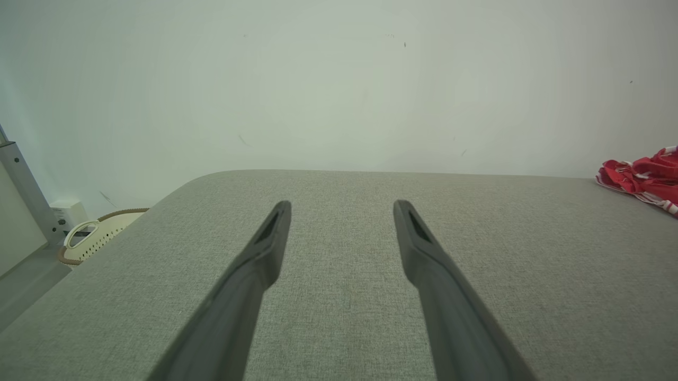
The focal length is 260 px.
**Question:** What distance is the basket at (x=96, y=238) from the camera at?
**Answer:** Roughly 663 millimeters.

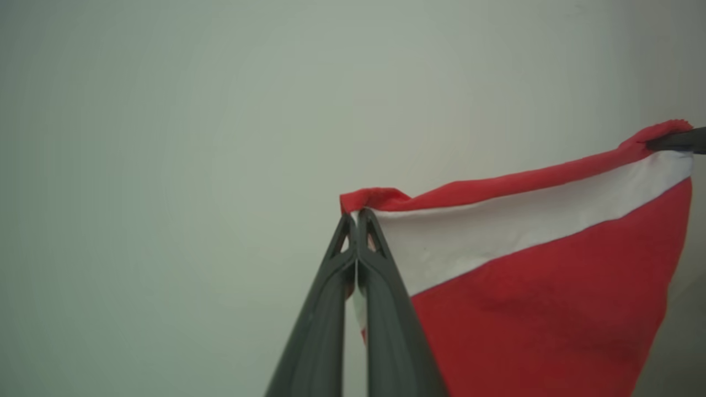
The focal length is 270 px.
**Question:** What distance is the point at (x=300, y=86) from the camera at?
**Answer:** Roughly 430 millimeters.

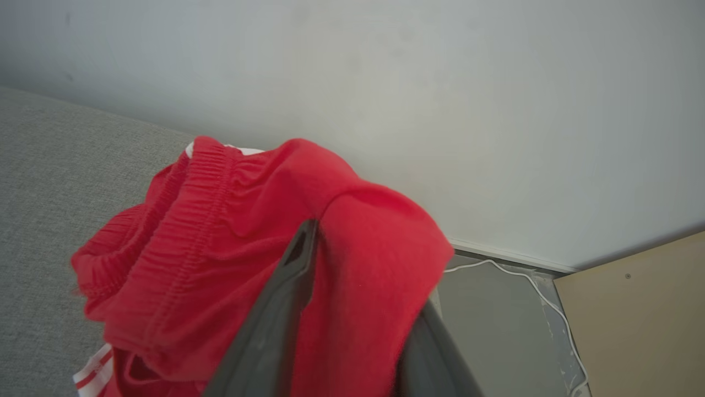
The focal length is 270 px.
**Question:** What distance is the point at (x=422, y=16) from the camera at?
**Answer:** Roughly 309 millimeters.

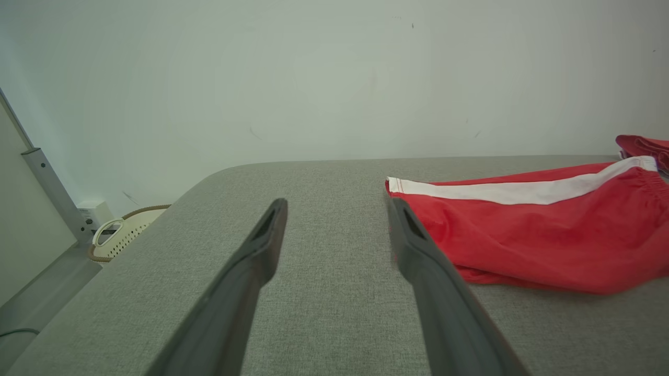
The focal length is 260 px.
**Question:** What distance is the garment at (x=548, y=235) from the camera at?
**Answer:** Roughly 237 millimeters.

